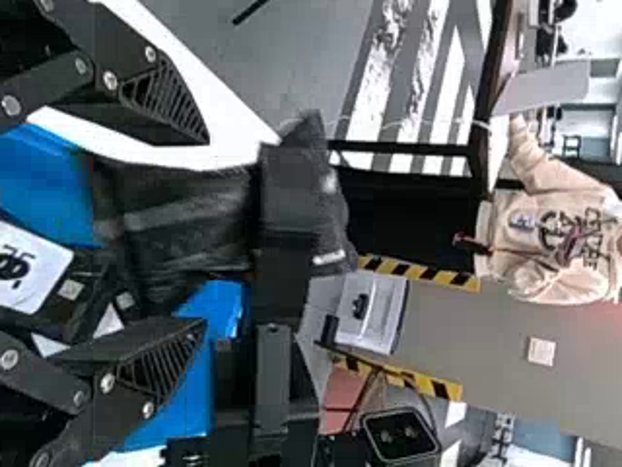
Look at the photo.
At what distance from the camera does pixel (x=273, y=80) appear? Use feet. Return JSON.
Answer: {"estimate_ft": 6}
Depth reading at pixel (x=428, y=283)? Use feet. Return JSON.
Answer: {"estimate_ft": 8}
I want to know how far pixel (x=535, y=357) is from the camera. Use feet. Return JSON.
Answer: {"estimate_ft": 7}
